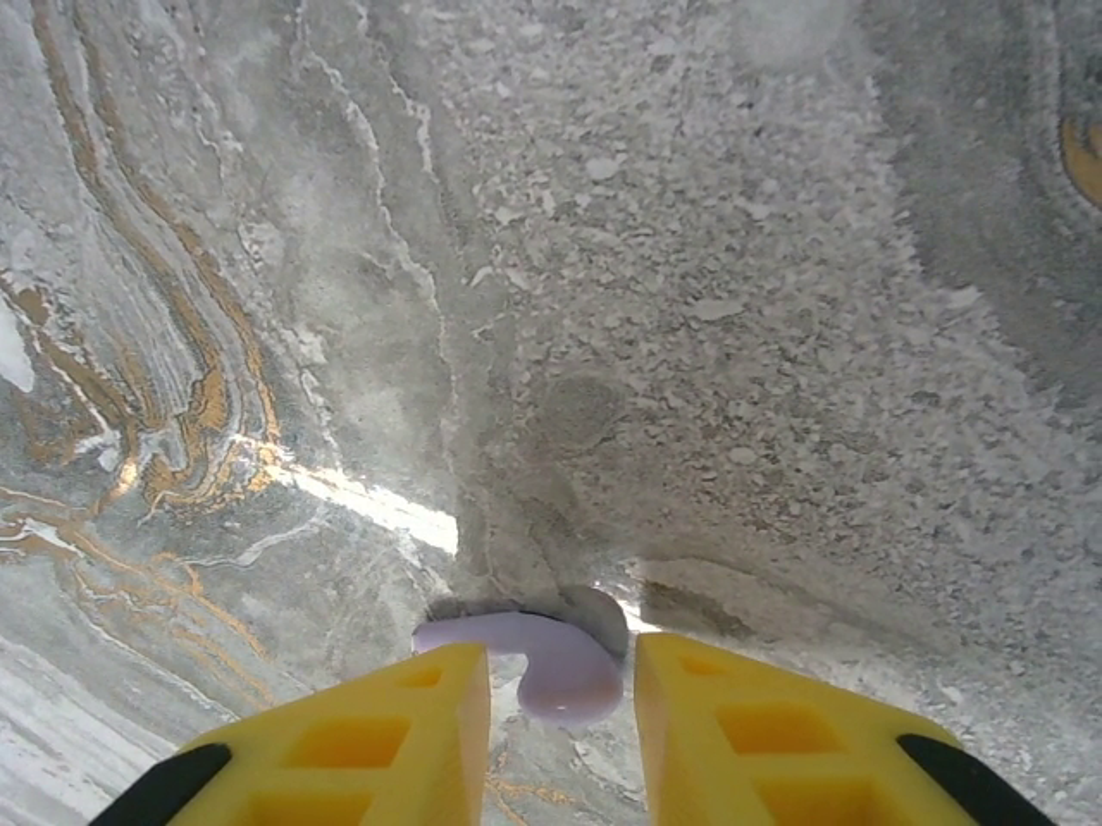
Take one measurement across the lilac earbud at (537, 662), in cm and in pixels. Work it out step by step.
True span ≈ 2.8 cm
Edges: (457, 618), (616, 705)
Span in the image = √((616 − 457)² + (705 − 618)²) = 181 px
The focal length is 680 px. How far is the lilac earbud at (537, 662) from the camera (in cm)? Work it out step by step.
Distance from the camera = focal length × true span / span in the image = 680 × 2.8 / 181 = 10.5 cm
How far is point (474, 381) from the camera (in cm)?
9.5
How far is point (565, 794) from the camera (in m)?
0.115
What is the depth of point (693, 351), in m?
0.089
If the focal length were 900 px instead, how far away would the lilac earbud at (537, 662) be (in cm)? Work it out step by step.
Distance from the camera = focal length × true span / span in the image = 900 × 2.8 / 181 = 13.9 cm
